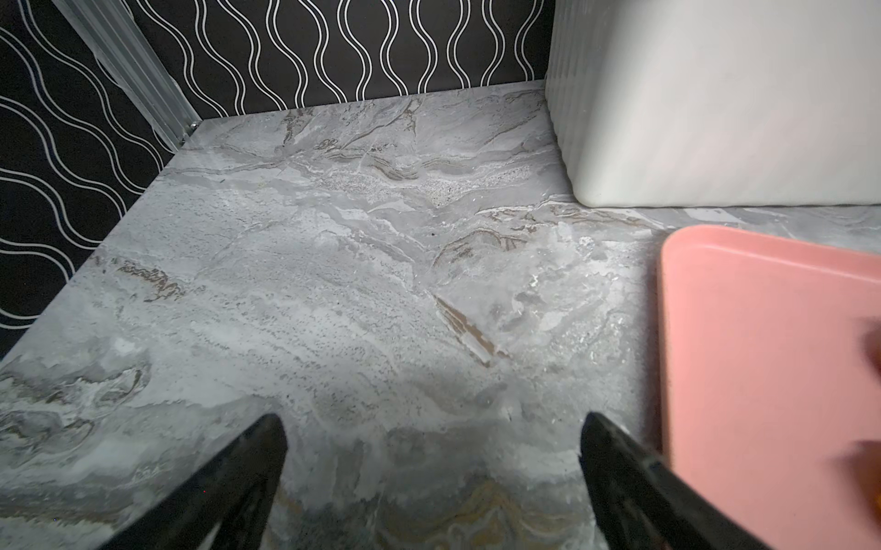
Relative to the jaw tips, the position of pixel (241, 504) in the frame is lower.
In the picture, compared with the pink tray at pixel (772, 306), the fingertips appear lower.
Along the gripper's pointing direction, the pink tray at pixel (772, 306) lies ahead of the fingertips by 0.073 meters.
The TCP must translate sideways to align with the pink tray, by 0.180 meters to the right.
